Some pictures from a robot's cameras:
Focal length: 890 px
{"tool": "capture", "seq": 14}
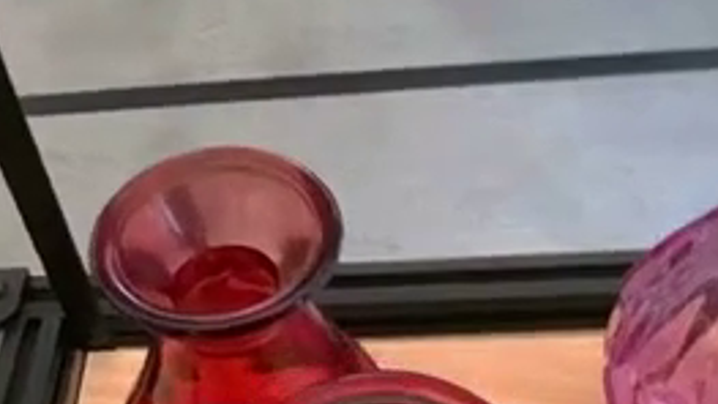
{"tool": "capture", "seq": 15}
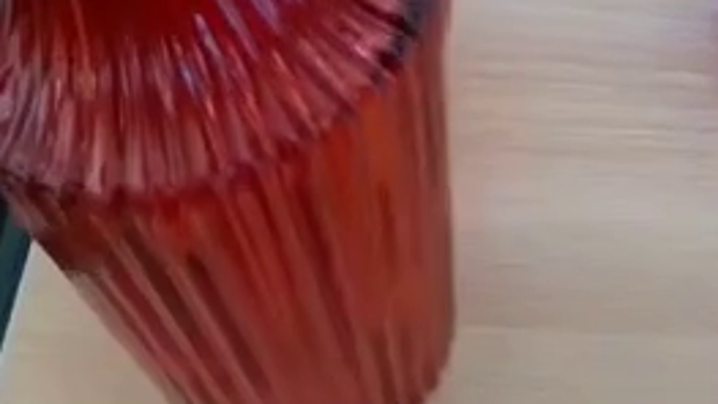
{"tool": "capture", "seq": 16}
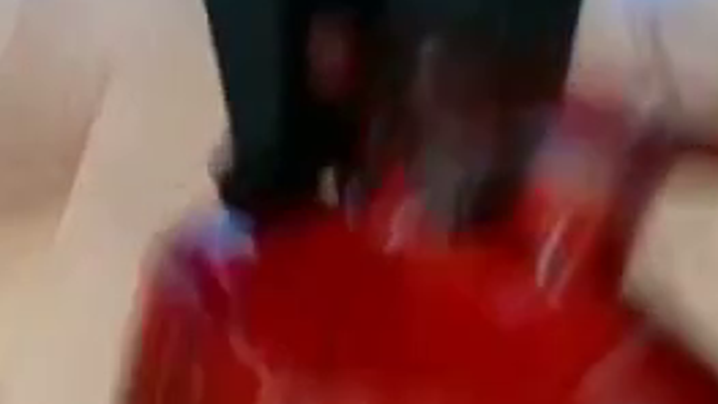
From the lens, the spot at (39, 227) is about 315 mm away.
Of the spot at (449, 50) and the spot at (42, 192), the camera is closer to the spot at (449, 50).
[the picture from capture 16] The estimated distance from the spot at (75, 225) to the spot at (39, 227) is 13 mm.
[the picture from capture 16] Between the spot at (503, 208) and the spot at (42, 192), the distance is 282 mm.
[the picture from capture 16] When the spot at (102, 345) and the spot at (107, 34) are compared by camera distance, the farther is the spot at (107, 34).
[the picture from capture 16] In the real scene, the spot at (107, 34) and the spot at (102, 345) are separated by 156 mm, point to point.
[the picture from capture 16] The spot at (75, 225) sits 319 mm from the camera.
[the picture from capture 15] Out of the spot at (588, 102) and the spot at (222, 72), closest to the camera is the spot at (222, 72).
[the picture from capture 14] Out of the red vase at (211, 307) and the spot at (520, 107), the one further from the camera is the spot at (520, 107).
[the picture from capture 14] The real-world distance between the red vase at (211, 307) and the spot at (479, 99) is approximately 1543 mm.
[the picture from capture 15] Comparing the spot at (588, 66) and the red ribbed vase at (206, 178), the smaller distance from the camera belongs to the red ribbed vase at (206, 178).
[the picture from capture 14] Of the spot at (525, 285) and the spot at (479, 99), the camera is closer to the spot at (525, 285).
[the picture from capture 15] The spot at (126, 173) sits 91 mm from the camera.
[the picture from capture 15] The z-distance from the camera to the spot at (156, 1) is 88 mm.
